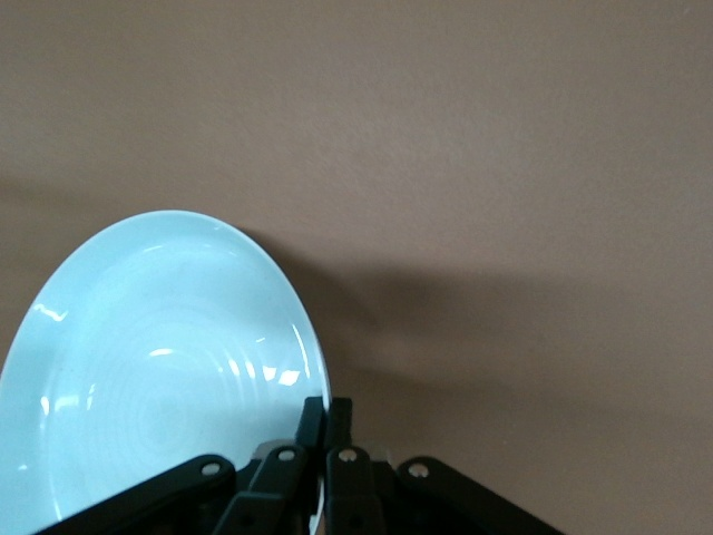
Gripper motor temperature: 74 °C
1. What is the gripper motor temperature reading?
74 °C
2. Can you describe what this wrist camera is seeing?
A shiny, round dish is tilted up at the lower left, with its edge between the black jaws of a gripper. Behind it is a plain surface with soft shadows falling across it.
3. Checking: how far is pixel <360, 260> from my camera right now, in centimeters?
Around 22.0 cm.
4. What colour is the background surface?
Brownish beige
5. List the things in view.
A plate, a gripper and a plain surface
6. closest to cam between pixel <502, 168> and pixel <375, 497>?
The closer one is pixel <375, 497>.
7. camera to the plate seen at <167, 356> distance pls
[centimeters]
Looks like 20.1 cm.
